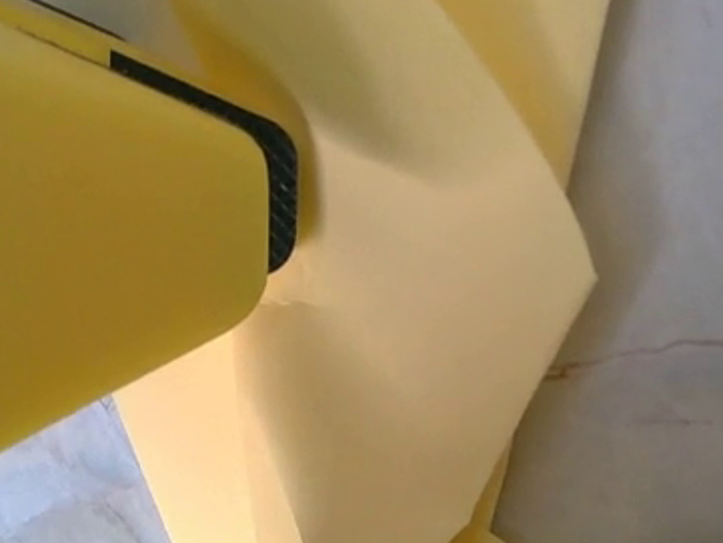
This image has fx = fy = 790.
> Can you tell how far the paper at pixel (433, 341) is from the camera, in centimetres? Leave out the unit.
7.5
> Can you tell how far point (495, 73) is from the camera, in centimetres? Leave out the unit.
6.6
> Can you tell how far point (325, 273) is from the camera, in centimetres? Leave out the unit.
8.3
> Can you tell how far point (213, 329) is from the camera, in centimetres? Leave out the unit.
6.1
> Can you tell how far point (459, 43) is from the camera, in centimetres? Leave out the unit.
6.7
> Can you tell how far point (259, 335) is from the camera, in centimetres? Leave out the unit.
9.4
